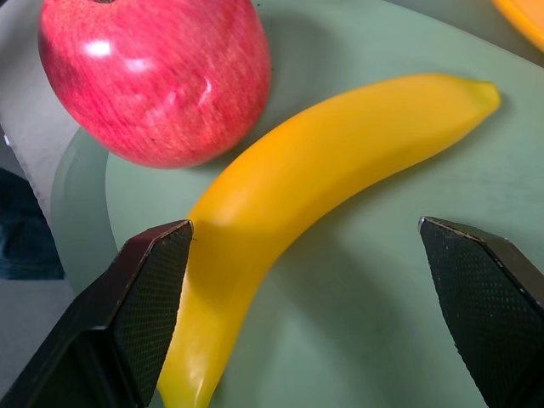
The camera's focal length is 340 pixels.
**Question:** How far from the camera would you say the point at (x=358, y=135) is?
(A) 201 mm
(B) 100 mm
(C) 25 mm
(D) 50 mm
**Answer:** (B) 100 mm

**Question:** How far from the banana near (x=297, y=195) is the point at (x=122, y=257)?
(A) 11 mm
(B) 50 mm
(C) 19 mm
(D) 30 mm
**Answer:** (B) 50 mm

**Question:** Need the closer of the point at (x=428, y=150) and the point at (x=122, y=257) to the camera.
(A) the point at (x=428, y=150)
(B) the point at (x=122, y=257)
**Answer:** (B) the point at (x=122, y=257)

